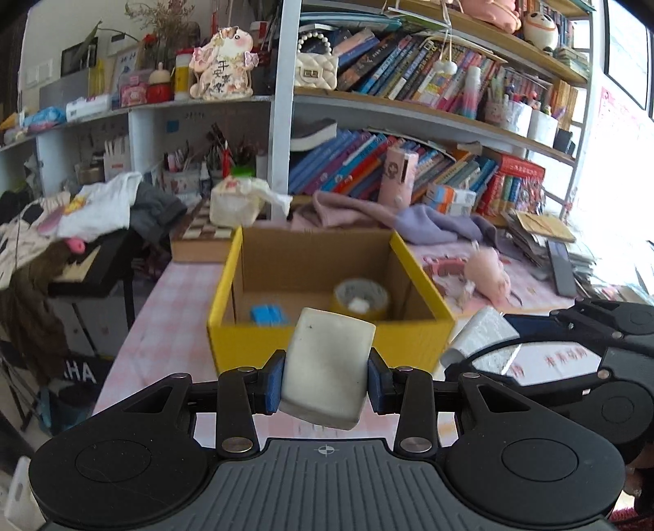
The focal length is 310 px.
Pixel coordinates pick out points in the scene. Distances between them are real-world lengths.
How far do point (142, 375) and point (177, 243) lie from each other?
0.903ft

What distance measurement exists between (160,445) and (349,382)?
83 millimetres

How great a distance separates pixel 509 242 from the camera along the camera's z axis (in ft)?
2.606

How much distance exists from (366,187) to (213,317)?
2.116 ft

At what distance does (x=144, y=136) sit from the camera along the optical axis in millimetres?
678

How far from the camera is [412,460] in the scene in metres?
0.056

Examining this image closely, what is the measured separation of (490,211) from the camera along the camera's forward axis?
87.9 centimetres

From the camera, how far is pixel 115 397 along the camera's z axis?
279 mm

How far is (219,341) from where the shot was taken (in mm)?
258

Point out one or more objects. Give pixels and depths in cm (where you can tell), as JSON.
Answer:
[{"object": "black phone", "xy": [562, 268], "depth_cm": 60.7}, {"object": "white soap-like block", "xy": [327, 368], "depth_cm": 12.6}, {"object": "pink checked tablecloth", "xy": [164, 327], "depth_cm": 39.2}, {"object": "tape roll", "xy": [361, 296], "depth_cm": 44.3}, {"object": "yellow cardboard box", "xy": [272, 342]}]

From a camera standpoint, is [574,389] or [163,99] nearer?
[574,389]

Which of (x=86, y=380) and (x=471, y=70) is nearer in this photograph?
(x=471, y=70)

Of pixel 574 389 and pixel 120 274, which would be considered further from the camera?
pixel 120 274

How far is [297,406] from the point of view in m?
0.117

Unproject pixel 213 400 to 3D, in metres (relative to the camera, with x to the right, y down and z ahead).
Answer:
(-0.036, 0.037, 0.087)

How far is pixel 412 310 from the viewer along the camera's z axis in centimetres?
37.8

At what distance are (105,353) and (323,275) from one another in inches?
43.59

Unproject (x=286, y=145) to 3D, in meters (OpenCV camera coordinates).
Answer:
(-0.096, -0.314, 0.644)
